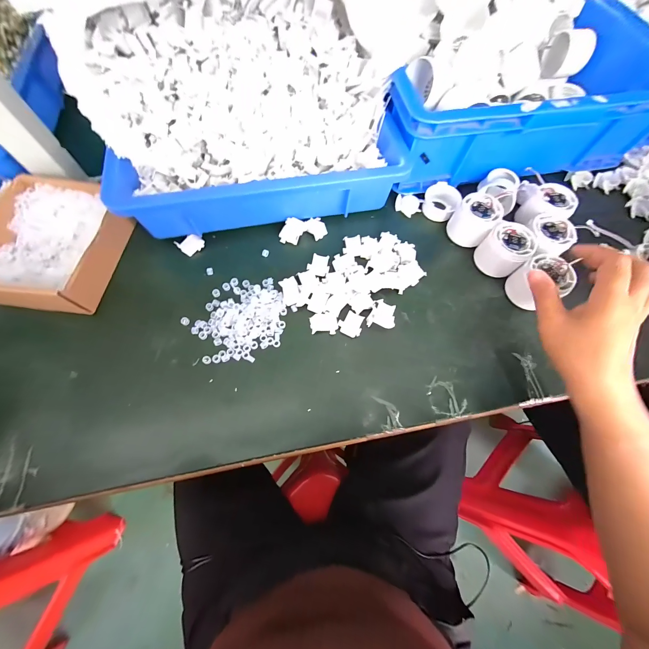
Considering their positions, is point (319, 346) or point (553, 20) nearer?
point (319, 346)

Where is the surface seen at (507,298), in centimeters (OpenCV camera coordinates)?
(25.0, -3.6, 37.8)

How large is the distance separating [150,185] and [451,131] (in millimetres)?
392

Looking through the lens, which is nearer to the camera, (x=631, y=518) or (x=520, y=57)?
(x=631, y=518)

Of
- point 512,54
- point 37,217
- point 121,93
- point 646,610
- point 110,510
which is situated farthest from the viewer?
point 110,510

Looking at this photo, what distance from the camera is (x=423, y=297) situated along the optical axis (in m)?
0.375

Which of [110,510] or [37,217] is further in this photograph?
[110,510]

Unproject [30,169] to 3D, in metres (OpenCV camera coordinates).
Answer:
(-0.397, -0.209, 0.373)

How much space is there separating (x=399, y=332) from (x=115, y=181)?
1.287 feet

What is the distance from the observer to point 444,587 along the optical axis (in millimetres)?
377

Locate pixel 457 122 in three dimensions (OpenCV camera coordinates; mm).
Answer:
(166, -251, 345)

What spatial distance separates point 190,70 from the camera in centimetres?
34.6

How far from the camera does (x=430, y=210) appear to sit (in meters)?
0.425

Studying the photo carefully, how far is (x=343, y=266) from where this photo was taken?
381 millimetres

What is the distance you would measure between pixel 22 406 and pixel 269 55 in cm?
53.1

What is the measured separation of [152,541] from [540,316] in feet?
4.161

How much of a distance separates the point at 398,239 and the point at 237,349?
0.889ft

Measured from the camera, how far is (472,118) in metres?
0.344

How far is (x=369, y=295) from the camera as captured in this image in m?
0.365

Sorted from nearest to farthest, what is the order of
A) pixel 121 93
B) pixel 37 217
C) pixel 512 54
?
pixel 121 93 < pixel 37 217 < pixel 512 54

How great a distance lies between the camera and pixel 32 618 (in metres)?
0.772

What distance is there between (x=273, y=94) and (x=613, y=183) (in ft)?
1.828

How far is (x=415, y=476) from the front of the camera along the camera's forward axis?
0.440 meters
